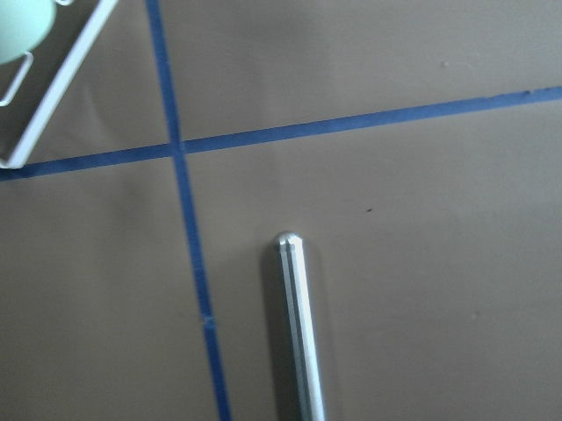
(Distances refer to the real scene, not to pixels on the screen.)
(1) Distance from pixel column 349, row 32 to pixel column 546, row 401? Round it. Reply in plain English.
Solution: Around 32 centimetres, point to point.
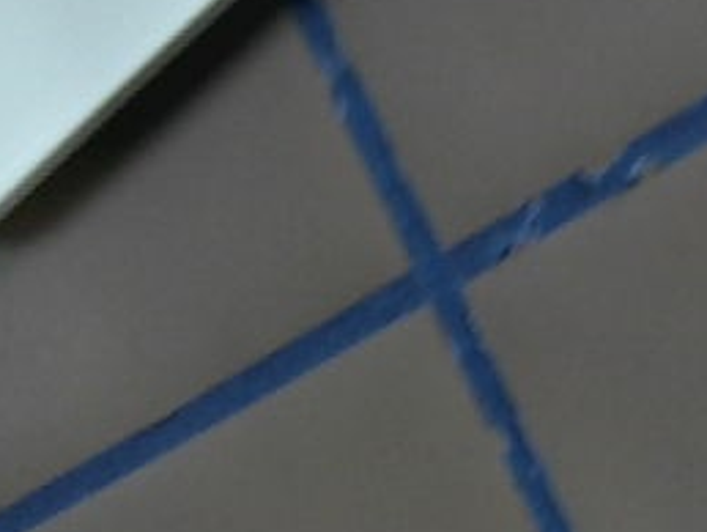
(2) Distance from pixel column 678, row 511 to pixel column 289, row 83? Round it. Reply in plain English.
Solution: Around 15 centimetres, point to point.
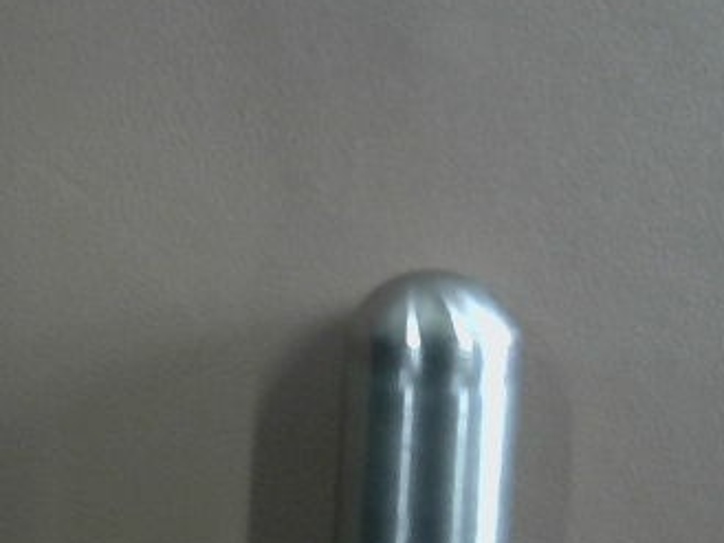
(3) Distance from pixel column 247, row 394 to pixel column 505, row 414? Round it. Reply in plain English.
Solution: Around 4 centimetres, point to point.
